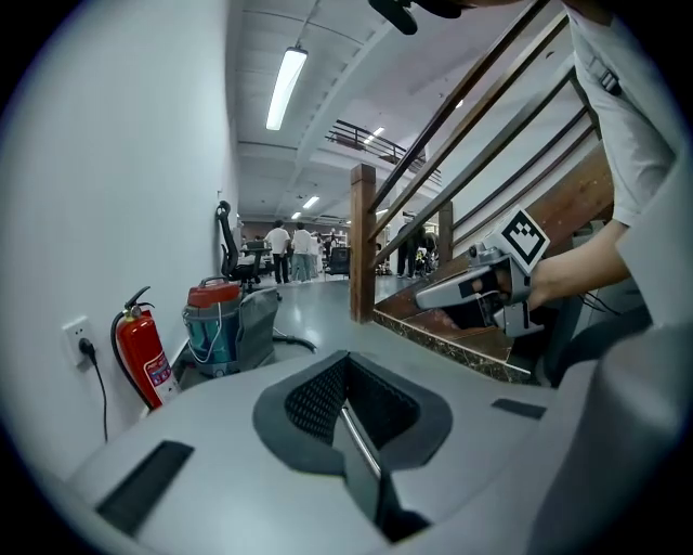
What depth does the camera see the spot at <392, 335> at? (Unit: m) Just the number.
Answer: 1.122
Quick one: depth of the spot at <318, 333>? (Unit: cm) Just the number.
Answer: 116.9
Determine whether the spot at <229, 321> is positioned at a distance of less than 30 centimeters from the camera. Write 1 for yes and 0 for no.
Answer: 0
